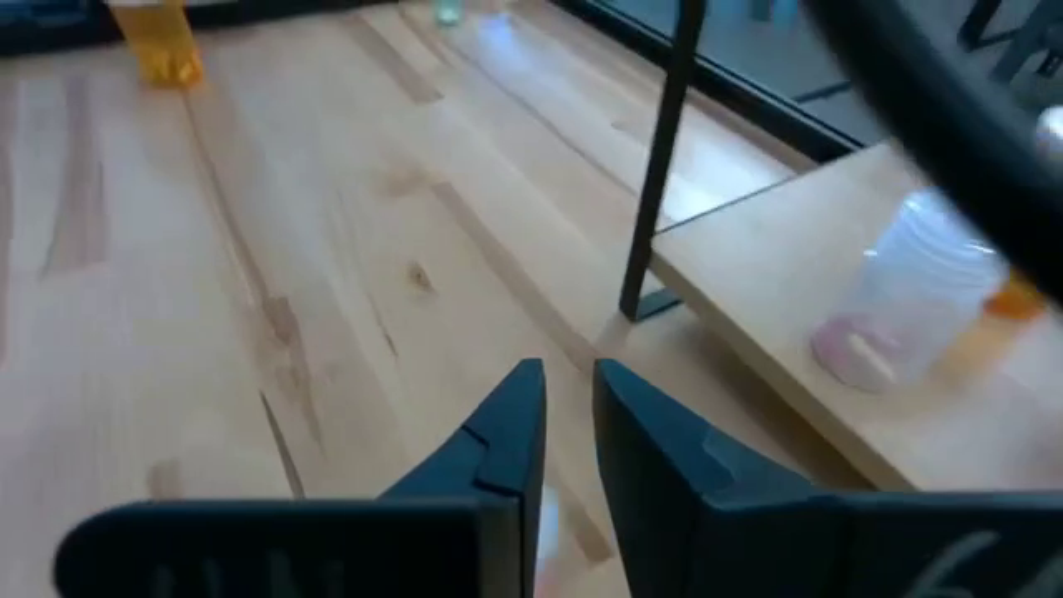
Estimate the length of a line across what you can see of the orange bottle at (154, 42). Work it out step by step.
True size ≈ 4.0 cm
Edges: (132, 50), (189, 32)
Size in pixels = √((189 - 132)² + (50 - 32)²) = 60 px
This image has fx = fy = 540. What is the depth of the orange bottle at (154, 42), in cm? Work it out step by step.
Distance = focal length × true size / size in pixels = 540 × 4.0 / 60 = 36.0 cm
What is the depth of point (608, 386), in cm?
9.1
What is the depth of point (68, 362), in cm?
22.6
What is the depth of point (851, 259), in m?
0.23
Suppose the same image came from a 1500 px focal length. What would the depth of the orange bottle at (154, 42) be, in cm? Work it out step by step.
Distance = focal length × true size / size in pixels = 1500 × 4.0 / 60 = 100.0 cm
